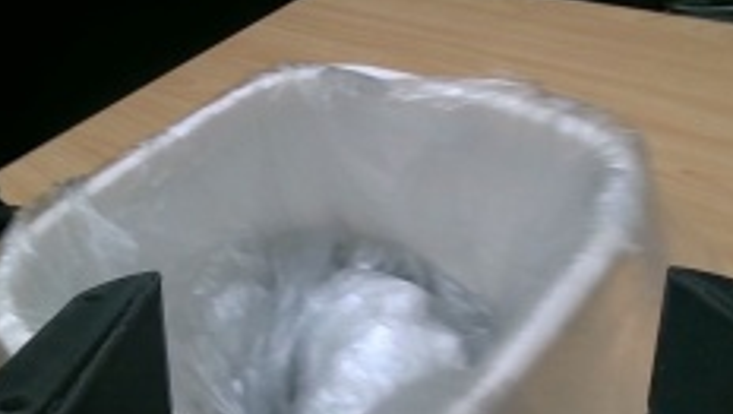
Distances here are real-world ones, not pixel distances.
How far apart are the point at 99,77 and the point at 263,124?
1167 mm

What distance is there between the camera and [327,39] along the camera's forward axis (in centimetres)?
60.9

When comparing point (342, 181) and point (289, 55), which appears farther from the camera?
point (289, 55)

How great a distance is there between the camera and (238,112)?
0.210 metres

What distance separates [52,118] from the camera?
1207mm

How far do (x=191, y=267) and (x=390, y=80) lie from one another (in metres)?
0.080

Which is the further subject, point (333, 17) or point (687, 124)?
point (333, 17)

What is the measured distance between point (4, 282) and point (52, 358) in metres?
0.109

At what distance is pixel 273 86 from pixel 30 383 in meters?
0.156

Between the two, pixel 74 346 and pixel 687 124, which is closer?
pixel 74 346

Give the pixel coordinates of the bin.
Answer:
(567, 282)

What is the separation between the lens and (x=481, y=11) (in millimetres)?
604

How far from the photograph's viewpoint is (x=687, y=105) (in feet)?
1.449

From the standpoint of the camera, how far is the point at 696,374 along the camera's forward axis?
87mm

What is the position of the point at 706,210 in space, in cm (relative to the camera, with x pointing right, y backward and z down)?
(17.8, -36.5, 0.2)

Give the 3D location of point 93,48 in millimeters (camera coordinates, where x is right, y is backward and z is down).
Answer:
(-488, -1242, -280)

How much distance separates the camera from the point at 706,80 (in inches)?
18.19

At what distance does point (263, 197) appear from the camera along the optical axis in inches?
8.51
